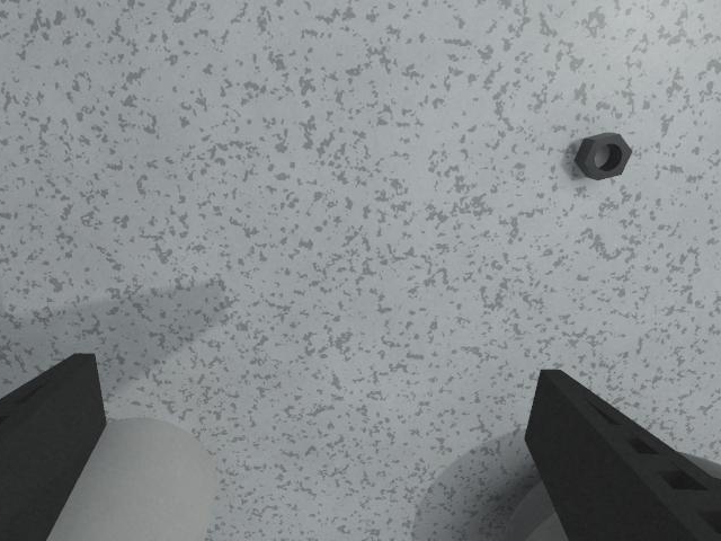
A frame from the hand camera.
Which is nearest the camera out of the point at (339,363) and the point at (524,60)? point at (524,60)
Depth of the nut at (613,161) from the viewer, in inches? 8.1
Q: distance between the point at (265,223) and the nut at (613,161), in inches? 5.6
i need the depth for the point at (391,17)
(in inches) 7.2
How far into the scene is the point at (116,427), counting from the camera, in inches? 8.7
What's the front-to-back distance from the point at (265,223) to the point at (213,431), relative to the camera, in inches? 1.3
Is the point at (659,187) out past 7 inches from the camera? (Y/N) Y.
